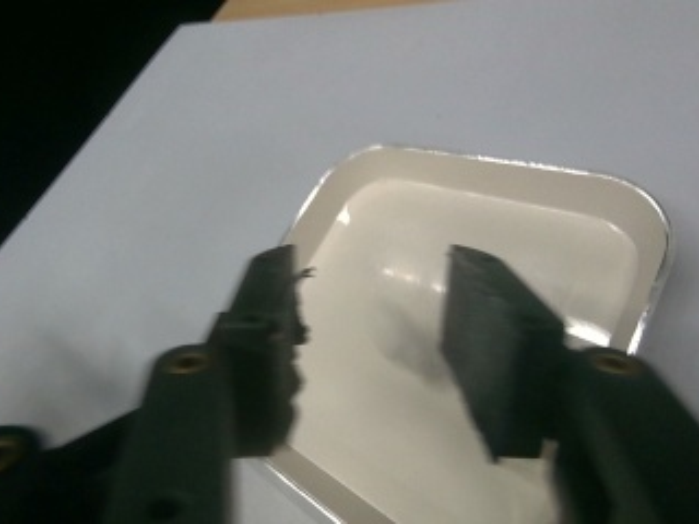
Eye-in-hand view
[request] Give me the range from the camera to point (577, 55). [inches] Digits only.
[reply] 9
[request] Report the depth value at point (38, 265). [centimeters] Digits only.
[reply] 36
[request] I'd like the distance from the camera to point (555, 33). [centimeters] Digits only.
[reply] 25
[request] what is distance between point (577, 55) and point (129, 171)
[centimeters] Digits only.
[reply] 32
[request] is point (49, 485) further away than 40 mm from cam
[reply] yes
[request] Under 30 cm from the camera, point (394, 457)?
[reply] yes
